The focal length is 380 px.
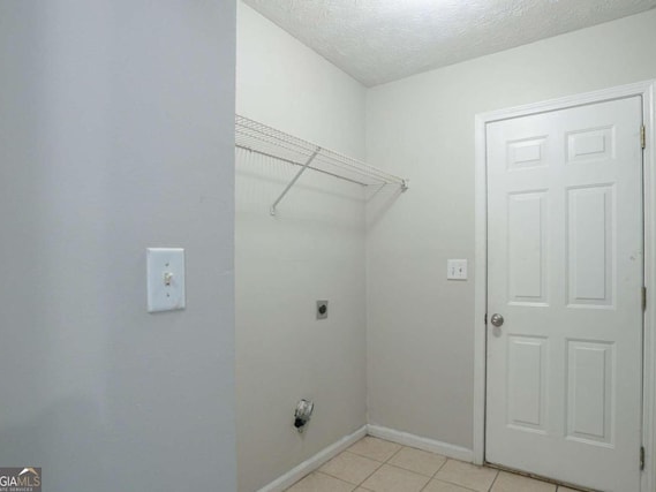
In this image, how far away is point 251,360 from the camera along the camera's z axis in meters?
1.94

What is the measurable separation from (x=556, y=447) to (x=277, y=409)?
1.57 meters

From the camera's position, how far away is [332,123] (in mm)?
2523

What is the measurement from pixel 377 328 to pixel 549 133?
5.43ft

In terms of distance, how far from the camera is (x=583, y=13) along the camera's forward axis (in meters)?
1.92

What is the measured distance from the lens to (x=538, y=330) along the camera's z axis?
7.13 feet

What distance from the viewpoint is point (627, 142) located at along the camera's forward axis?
6.37 ft

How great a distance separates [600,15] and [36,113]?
250 cm

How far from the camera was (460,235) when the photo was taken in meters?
2.42

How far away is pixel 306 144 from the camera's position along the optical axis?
2111 mm

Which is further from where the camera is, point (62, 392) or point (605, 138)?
point (605, 138)

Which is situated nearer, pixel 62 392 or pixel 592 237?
pixel 62 392

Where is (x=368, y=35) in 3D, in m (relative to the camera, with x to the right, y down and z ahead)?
(0.23, -1.20, 2.15)

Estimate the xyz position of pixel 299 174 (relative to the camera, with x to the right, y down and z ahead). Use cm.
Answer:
(-15, -38, 202)

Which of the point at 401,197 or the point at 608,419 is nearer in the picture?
the point at 608,419

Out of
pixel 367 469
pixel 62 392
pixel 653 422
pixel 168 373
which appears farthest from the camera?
pixel 367 469

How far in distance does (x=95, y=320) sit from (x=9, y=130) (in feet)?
1.03

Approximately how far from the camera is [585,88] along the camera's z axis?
2.05 meters

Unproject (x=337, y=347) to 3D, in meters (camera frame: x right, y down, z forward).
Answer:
(0.06, 0.67, 2.51)

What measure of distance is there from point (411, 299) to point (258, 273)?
3.70 ft

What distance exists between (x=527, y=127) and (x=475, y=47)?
573 mm

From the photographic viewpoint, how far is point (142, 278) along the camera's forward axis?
2.35 ft

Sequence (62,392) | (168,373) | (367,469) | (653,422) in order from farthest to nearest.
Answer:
(367,469), (653,422), (168,373), (62,392)
